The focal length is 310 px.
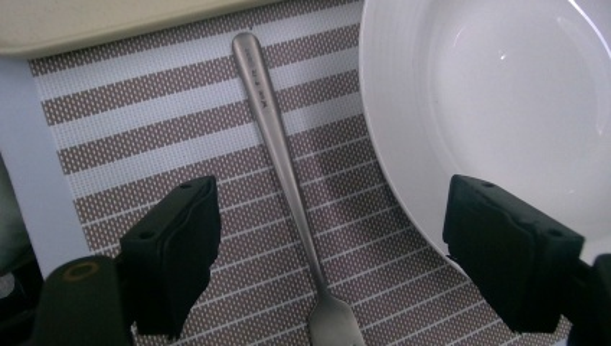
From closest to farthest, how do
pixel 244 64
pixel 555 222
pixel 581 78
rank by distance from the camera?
pixel 555 222
pixel 244 64
pixel 581 78

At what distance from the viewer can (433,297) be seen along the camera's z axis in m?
0.17

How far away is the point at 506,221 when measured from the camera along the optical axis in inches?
2.79

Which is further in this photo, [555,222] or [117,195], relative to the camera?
[117,195]

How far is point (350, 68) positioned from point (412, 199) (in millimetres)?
77

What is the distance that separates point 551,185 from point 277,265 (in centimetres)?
15.2

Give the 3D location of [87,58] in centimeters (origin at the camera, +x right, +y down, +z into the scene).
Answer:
(-9.9, -5.2, 14.1)

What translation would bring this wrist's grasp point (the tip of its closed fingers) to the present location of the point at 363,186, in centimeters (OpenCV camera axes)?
(2.1, 0.1, 4.9)

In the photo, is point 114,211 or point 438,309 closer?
point 114,211

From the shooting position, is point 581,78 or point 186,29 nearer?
point 186,29

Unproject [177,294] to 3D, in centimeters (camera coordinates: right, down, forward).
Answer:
(-2.8, 2.7, 6.9)

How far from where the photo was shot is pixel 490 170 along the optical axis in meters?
0.17

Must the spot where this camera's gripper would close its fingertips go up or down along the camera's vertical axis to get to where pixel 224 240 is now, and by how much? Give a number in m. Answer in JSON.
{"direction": "down", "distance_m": 0.025}

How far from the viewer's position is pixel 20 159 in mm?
136

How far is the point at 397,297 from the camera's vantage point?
6.37 inches

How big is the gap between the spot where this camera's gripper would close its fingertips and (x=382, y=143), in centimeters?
3.3

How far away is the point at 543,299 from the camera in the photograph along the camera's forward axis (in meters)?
0.07

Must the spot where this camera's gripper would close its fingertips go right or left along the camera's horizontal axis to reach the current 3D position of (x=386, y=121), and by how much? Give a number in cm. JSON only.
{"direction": "right", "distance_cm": 2.5}

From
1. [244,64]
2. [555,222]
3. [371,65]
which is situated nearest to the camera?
[555,222]

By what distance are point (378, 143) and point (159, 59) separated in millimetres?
108

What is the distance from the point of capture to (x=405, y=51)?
139 mm

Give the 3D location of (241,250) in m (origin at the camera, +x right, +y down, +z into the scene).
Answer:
(-0.030, 0.037, 0.150)

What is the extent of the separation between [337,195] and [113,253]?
4.23 inches

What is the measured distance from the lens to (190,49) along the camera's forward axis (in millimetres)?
149

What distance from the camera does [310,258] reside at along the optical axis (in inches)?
6.07

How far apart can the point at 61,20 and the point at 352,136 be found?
5.66 inches

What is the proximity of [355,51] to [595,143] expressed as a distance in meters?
0.14
